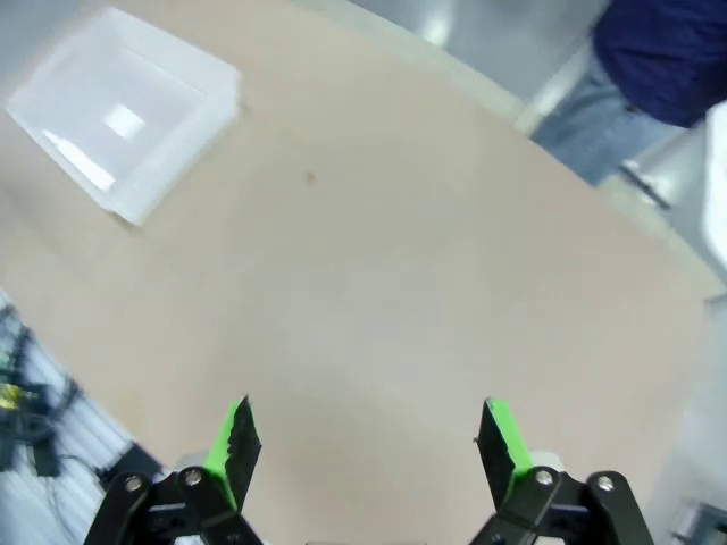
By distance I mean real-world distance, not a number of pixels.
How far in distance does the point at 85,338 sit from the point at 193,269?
6.08 inches

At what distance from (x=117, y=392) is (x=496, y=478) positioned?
413 mm

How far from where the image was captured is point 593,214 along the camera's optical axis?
499 mm

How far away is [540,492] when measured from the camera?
0.089 meters

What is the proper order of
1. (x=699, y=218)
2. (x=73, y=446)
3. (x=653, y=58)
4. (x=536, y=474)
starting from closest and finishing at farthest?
1. (x=536, y=474)
2. (x=73, y=446)
3. (x=653, y=58)
4. (x=699, y=218)

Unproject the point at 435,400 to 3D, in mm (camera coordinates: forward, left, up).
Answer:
(419, -73, -117)

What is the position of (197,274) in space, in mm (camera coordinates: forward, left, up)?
(420, 182, 16)

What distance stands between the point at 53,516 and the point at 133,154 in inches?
22.47

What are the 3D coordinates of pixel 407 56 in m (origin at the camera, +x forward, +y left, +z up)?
(1.580, -0.175, 0.999)

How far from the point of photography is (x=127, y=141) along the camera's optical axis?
0.441 meters

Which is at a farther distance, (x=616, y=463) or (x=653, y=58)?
(x=653, y=58)

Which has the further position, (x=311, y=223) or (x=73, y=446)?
(x=73, y=446)

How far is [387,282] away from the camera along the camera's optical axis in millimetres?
443

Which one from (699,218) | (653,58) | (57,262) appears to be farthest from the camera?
(699,218)

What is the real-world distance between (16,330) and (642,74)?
46.83 inches

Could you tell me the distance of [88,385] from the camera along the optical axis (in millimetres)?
380

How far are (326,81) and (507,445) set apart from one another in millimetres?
505

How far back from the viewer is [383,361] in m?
0.423

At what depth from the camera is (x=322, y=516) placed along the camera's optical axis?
0.379 metres

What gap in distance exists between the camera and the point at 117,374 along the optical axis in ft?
1.270

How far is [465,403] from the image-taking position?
0.422 meters

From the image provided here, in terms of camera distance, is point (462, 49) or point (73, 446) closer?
point (73, 446)

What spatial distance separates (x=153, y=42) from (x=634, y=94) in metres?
0.837
